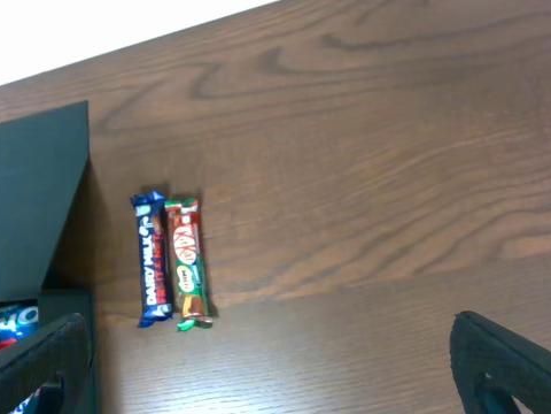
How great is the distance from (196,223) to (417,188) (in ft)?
0.775

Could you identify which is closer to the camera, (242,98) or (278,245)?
(278,245)

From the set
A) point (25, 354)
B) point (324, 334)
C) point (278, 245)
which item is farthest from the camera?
point (278, 245)

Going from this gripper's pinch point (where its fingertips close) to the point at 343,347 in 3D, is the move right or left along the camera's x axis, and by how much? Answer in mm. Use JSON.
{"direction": "right", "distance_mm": 70}

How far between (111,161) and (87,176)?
3.7cm

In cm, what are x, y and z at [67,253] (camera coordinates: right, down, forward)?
(-25.3, 5.6, 44.2)

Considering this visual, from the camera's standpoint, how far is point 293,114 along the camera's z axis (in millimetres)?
425

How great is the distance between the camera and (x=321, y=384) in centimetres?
36.7

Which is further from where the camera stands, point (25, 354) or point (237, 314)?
point (237, 314)

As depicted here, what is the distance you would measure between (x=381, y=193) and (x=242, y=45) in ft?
0.803

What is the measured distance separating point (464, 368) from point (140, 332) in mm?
388

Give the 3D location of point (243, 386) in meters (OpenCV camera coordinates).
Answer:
(-0.033, 0.184, 0.380)

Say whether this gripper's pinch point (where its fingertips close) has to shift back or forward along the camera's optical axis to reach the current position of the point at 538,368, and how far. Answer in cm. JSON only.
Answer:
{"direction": "back", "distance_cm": 2.7}

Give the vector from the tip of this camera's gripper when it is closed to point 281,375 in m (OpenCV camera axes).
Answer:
(0.009, 0.135, 0.280)

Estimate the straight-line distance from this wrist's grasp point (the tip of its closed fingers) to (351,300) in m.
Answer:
0.299

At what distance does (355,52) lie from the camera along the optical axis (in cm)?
42.5

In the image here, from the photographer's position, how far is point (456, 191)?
0.379 meters

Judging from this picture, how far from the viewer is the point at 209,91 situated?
0.449m

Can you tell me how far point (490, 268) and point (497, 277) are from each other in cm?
1.0

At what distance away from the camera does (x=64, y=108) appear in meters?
0.481

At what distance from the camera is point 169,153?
1.451ft

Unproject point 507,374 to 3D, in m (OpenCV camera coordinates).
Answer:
(0.044, 0.032, 0.072)

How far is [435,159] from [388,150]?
4.8 cm

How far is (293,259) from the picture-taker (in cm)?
39.5

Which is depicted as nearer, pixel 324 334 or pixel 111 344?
pixel 324 334

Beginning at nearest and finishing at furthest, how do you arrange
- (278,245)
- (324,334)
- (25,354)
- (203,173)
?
(25,354)
(324,334)
(278,245)
(203,173)

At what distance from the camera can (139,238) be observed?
0.408 metres
